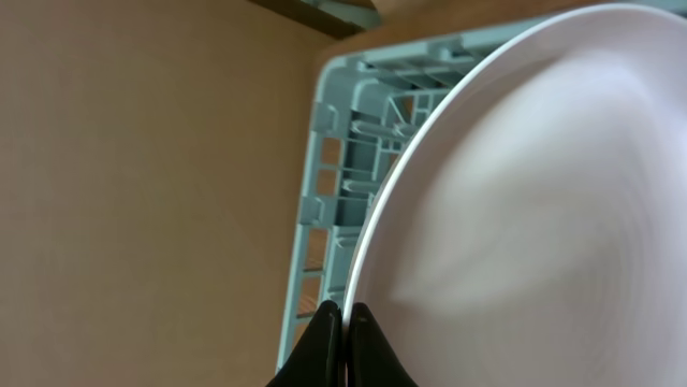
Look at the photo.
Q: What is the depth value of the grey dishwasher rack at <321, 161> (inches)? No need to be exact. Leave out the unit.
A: 14
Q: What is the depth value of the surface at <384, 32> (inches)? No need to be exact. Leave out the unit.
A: 17
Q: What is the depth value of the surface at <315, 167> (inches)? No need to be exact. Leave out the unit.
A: 14
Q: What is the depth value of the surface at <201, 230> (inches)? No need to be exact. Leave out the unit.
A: 18
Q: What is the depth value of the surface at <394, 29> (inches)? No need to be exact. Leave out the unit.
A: 17
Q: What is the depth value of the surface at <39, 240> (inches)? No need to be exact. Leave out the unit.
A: 14
